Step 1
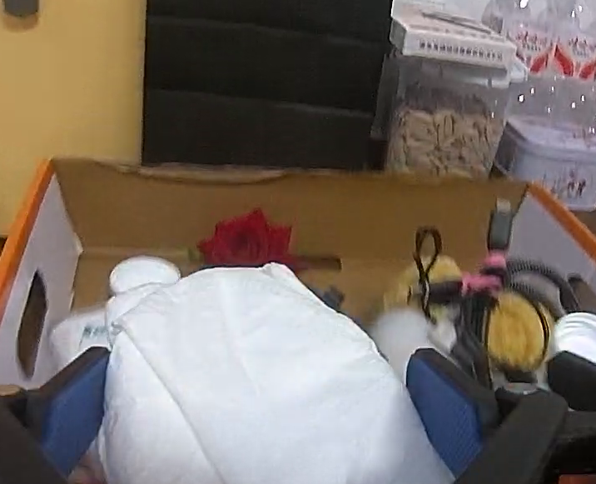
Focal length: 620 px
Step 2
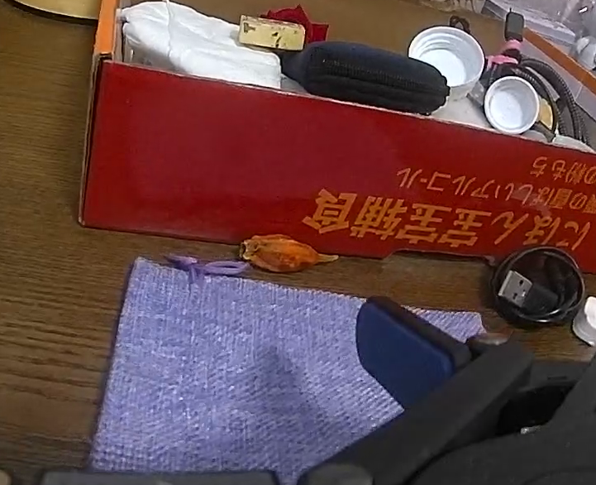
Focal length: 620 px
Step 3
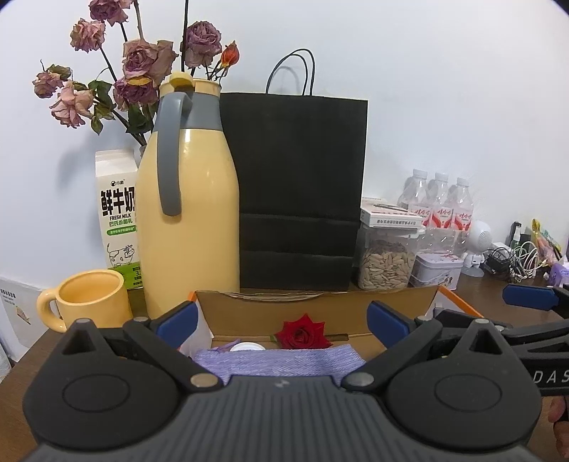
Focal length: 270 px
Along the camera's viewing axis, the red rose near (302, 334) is 28.3 cm out.
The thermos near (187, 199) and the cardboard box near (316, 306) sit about 18.8 cm from each other.
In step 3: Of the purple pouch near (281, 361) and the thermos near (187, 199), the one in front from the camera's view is the purple pouch.
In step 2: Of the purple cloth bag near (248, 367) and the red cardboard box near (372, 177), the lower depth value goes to the purple cloth bag.
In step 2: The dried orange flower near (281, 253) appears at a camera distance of 23.9 cm.
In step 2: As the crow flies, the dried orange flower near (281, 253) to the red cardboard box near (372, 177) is 4.5 cm.
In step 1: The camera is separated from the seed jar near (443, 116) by 51.4 cm.
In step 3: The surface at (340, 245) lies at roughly 43.8 cm from the camera.
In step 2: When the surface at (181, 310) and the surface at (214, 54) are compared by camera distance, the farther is the surface at (214, 54).
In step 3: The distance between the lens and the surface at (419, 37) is 42.6 cm.
